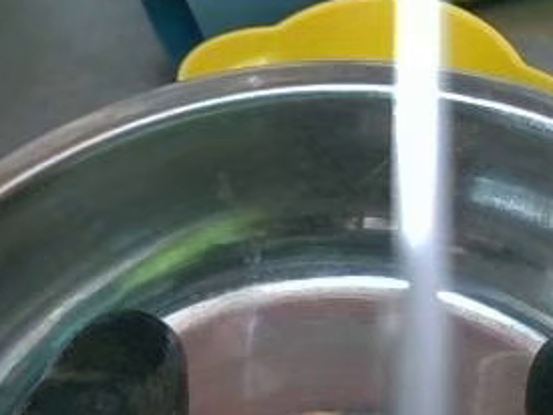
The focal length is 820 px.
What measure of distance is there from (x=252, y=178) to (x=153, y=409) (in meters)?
0.058

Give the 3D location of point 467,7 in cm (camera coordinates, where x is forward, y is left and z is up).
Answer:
(36.9, -8.6, 8.9)

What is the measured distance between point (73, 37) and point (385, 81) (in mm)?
278

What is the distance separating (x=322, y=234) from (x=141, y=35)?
10.04 inches

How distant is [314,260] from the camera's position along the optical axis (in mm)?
139

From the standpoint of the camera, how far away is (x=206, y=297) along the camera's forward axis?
13.9cm

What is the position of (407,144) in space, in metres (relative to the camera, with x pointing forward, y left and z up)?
(0.128, -0.020, 0.010)

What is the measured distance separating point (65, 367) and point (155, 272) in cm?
5.5

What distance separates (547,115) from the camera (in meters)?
0.119

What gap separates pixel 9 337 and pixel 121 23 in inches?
10.47

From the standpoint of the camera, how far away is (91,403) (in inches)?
2.93

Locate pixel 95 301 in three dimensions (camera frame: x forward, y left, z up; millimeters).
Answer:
(137, 31, -16)

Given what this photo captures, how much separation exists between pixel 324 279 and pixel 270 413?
0.081ft

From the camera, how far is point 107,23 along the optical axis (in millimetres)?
377

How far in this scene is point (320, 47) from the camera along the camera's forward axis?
30.2cm

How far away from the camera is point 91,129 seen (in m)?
0.128

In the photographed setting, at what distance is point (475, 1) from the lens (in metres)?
0.368

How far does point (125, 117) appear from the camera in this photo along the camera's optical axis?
0.129 meters

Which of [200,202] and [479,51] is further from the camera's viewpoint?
[479,51]
